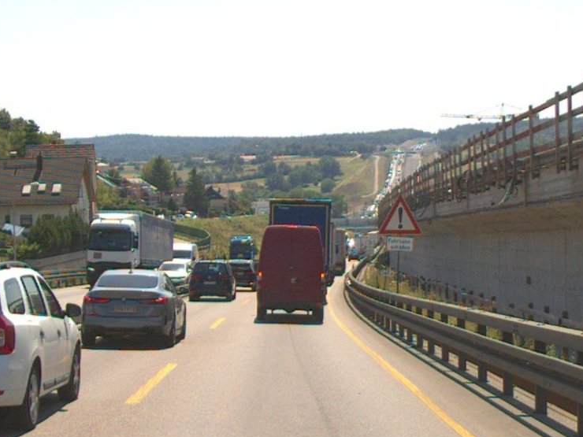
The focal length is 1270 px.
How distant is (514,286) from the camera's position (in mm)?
40344

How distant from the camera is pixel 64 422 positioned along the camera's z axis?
12494 millimetres

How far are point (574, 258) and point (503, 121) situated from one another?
454 centimetres

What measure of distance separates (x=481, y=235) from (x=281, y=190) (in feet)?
32.2

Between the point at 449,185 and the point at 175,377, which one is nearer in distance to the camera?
the point at 175,377

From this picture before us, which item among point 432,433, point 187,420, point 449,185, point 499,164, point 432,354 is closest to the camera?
point 432,433

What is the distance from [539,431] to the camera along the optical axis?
12.3m

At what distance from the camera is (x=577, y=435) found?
12.1m

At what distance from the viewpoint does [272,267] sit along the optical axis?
35.7 metres

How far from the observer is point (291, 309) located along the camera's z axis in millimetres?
37150

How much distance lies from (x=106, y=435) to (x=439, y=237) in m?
50.1

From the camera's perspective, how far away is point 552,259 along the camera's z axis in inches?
1354

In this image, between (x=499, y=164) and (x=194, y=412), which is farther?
(x=499, y=164)

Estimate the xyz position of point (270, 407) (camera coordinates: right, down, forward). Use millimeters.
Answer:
(-230, 1989, 13997)

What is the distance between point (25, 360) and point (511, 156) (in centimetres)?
2395

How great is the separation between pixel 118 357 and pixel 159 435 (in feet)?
31.5

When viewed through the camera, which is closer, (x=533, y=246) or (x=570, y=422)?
(x=570, y=422)

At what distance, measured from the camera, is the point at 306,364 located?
2040 centimetres

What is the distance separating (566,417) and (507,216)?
78.7 feet

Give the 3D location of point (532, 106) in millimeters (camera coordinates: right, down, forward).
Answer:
(5866, -2575, 31068)

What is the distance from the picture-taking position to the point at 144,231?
71580 mm

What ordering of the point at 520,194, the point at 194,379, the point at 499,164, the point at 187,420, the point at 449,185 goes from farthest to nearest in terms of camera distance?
the point at 449,185 > the point at 499,164 > the point at 520,194 > the point at 194,379 > the point at 187,420

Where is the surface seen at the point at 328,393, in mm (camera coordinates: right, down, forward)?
(460, 2068, 15748)
